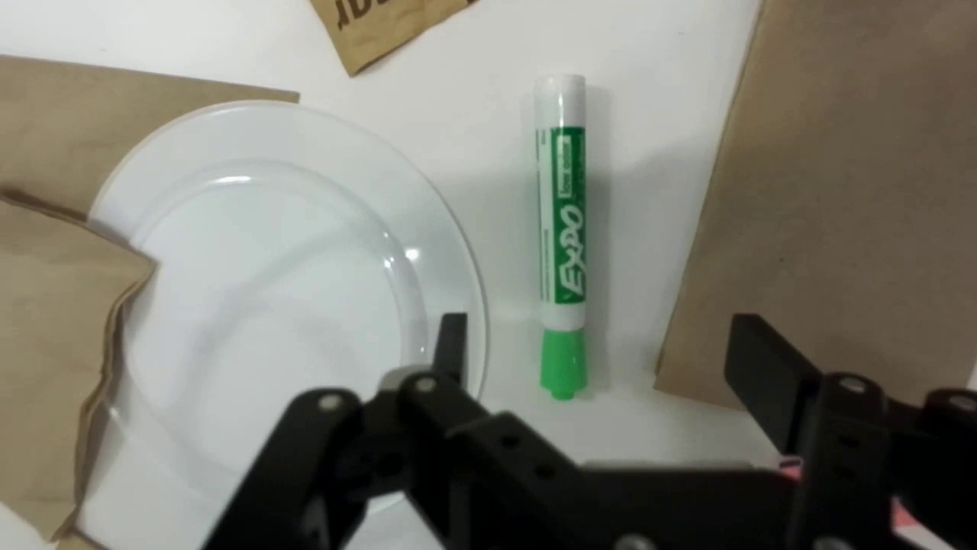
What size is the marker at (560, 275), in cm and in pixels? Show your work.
True span ~ 12.0 cm
Edges: (559, 76), (561, 399)
Span in pixels = sqrt((561 - 559)**2 + (399 - 76)**2) = 323 px
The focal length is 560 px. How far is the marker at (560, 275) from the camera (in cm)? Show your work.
Distance = focal length * true span / span in pixels = 560 * 12.0 / 323 = 20.8 cm
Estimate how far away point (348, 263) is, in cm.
22.7
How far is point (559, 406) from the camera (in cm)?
22.7
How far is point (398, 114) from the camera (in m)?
0.218
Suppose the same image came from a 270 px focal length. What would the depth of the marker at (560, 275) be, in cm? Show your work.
Distance = focal length * true span / span in pixels = 270 * 12.0 / 323 = 10.0 cm
